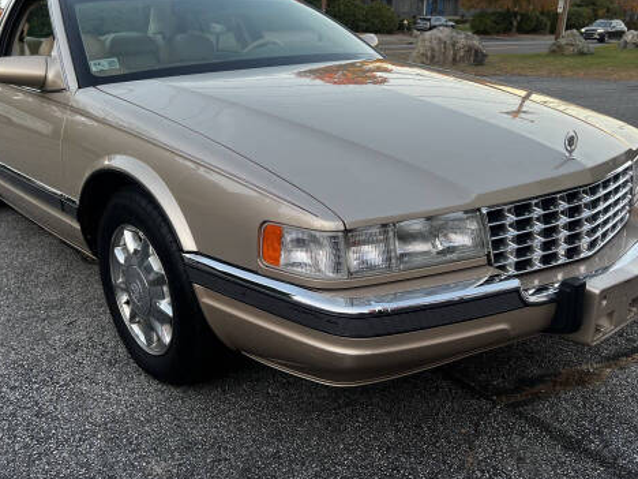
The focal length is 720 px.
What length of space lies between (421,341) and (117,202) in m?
1.29

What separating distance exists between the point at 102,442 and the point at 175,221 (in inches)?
30.7

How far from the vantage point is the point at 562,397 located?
270 cm

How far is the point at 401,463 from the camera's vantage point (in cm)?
233

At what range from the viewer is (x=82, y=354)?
9.89 ft

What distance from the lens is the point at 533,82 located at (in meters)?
13.4

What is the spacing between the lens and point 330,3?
3957 cm

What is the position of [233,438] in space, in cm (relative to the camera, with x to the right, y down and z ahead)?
(-29, 67, 244)

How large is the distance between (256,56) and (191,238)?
1382 mm

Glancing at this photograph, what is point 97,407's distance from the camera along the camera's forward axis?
2.62 m

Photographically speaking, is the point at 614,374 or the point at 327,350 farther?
the point at 614,374

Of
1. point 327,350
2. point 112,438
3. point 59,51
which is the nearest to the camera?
point 327,350

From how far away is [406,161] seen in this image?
2.20 meters

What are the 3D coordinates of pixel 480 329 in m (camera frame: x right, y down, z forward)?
(0.47, 0.26, 2.11)

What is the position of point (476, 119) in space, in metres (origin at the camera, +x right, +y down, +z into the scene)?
(0.57, -0.44, 2.59)

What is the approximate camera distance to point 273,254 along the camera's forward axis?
208cm

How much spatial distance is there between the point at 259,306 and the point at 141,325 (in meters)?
0.87

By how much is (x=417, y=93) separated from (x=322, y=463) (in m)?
1.48

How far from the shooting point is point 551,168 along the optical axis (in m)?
2.30

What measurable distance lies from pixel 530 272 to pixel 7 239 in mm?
3340

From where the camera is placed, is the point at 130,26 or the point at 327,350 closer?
the point at 327,350

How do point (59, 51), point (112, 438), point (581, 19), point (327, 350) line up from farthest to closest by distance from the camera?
point (581, 19) → point (59, 51) → point (112, 438) → point (327, 350)

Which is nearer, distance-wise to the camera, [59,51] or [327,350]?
[327,350]
